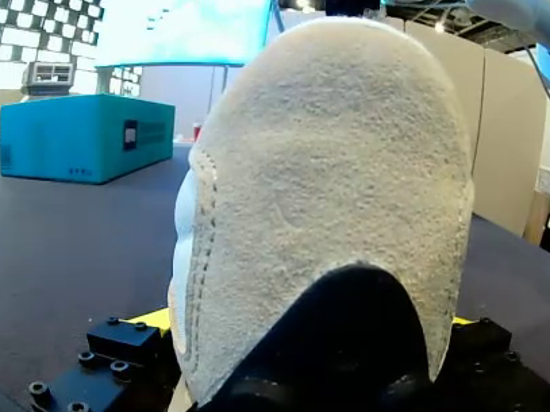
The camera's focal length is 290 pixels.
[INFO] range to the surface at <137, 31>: 1.29m.
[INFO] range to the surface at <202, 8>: 1.30m.
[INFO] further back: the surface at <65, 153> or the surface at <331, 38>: The surface at <65, 153>.
